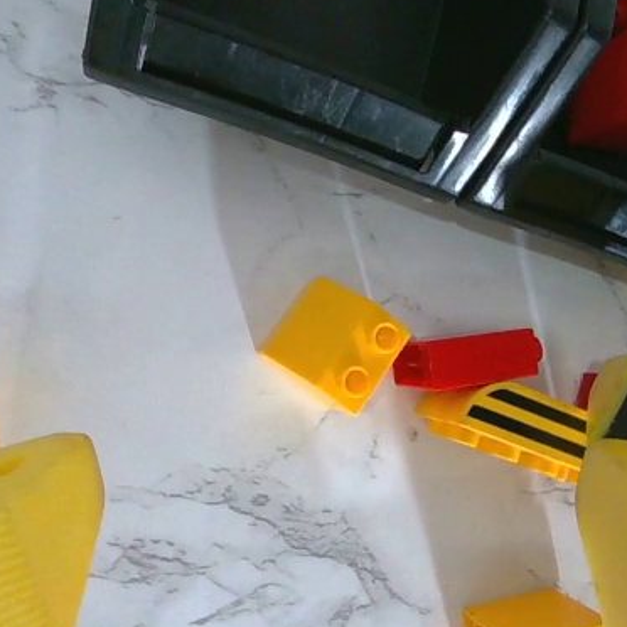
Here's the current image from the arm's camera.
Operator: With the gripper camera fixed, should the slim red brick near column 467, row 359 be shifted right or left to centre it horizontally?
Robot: left
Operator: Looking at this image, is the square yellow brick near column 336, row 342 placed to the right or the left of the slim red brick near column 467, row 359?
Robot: left
